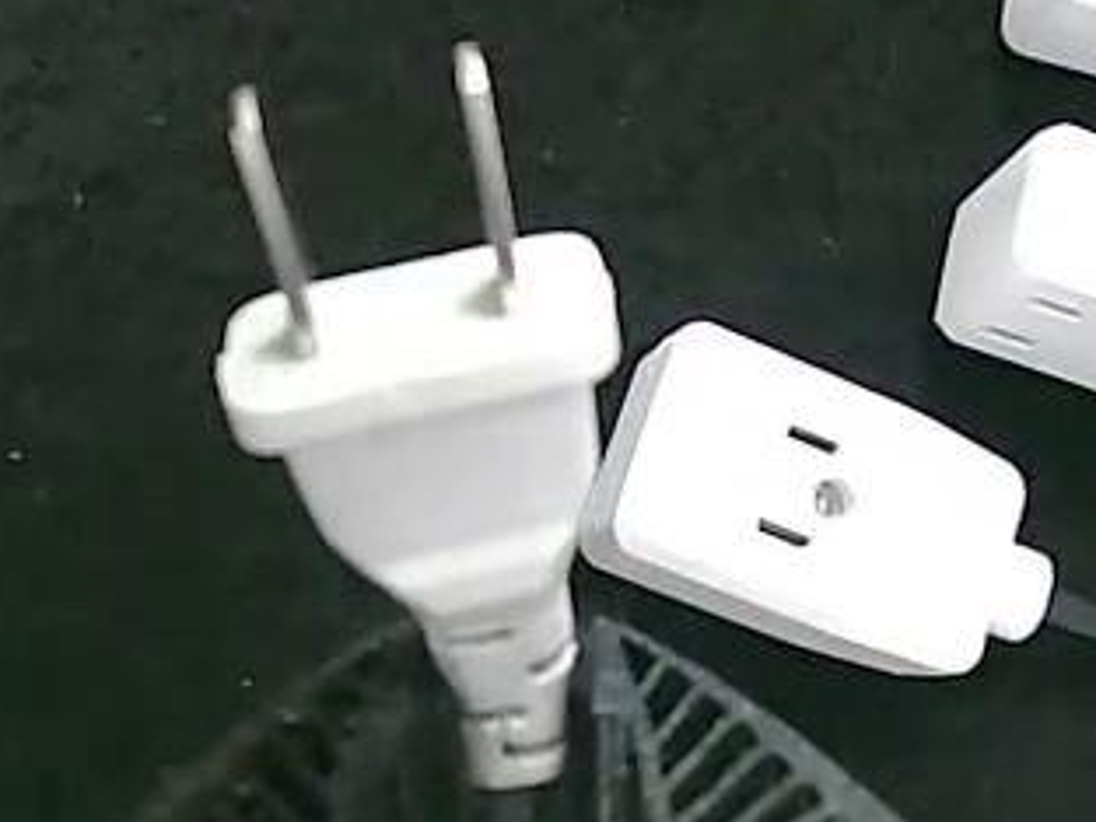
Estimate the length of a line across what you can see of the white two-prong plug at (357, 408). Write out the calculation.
True size ≈ 2.4 cm
Edge pixels: (223, 400), (597, 424)
Size in pixels = sqrt((597 - 223)^2 + (424 - 400)^2) = 375 px
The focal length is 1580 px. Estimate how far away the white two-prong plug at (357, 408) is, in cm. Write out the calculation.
Depth = focal length * true size / size in pixels = 1580 * 2.4 / 375 = 10.1 cm
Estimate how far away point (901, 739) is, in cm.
20.2
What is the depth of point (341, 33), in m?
0.20
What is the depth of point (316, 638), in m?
0.19
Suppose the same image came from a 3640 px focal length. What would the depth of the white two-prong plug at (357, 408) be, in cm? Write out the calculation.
Depth = focal length * true size / size in pixels = 3640 * 2.4 / 375 = 23.3 cm
